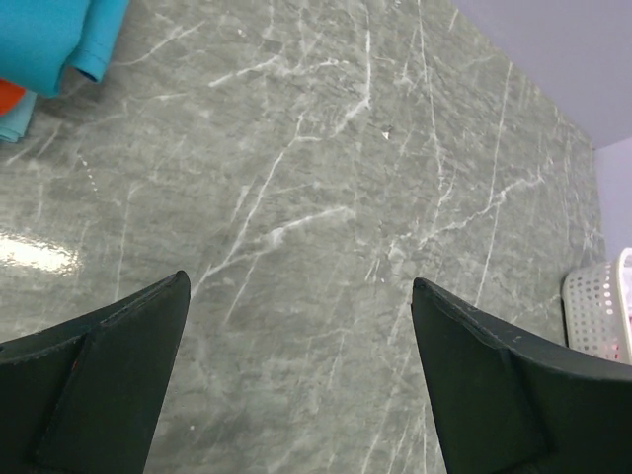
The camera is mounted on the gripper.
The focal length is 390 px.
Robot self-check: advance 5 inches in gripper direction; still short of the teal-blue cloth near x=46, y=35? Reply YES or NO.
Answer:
NO.
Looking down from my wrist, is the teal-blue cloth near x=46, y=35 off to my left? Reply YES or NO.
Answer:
YES.
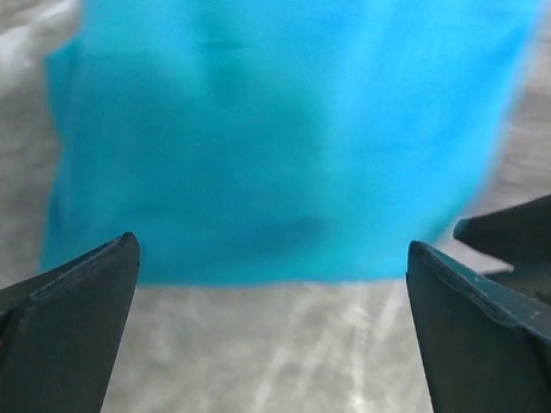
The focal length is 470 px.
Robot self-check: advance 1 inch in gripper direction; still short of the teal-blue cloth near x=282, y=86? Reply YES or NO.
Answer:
YES.
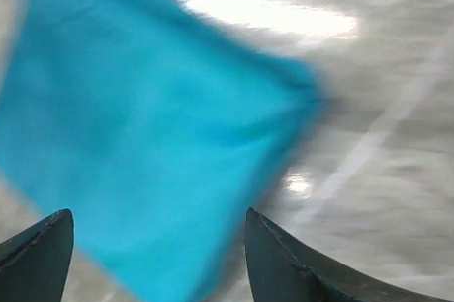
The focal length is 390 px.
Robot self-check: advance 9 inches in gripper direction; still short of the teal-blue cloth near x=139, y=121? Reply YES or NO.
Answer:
NO.
